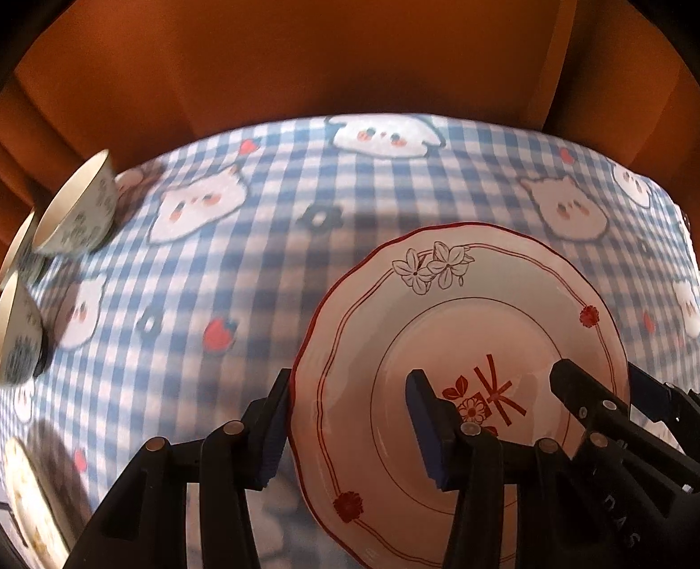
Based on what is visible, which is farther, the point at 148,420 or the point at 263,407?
the point at 148,420

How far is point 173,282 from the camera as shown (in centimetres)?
17.0

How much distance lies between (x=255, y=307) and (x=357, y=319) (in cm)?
7.0

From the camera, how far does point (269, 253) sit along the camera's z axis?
17.4 cm

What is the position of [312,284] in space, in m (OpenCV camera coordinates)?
(-0.022, 0.000, 0.161)

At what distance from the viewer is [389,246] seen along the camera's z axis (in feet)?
0.41

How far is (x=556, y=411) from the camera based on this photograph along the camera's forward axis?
0.11 meters

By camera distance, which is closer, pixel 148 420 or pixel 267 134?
pixel 148 420

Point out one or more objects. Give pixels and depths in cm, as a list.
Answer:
- desk [268, 269]: 16.8 cm
- red-rimmed plate [460, 332]: 12.9 cm

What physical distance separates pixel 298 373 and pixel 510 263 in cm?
11.4

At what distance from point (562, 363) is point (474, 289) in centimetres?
6.1

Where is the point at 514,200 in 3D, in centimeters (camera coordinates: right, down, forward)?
(13.3, -7.1, 18.8)

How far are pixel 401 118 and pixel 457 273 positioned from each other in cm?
18.8

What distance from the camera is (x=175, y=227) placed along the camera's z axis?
7.75 inches

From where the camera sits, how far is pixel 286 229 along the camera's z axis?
183 millimetres

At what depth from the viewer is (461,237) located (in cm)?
12.5

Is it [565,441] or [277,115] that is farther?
[277,115]

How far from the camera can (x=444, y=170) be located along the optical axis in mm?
205
